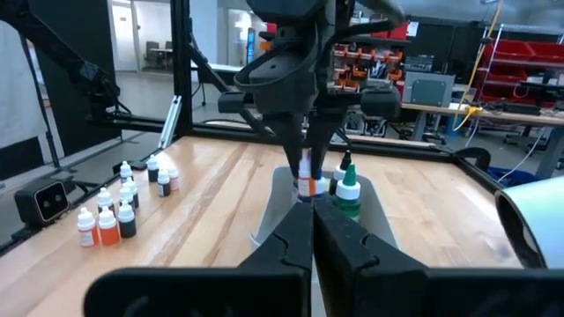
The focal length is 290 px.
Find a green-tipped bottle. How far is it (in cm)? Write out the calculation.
Location: (347, 193)
Edge pixels: (336, 192), (359, 192)
Span in pixels = 359 - 336 = 23 px
True span ≈ 2.7 cm
Distance from the camera = focal length × true span / span in pixels = 290 × 2.7 / 23 = 34.0 cm
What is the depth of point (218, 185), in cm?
52.3
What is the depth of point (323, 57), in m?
0.26
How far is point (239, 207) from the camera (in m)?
0.46
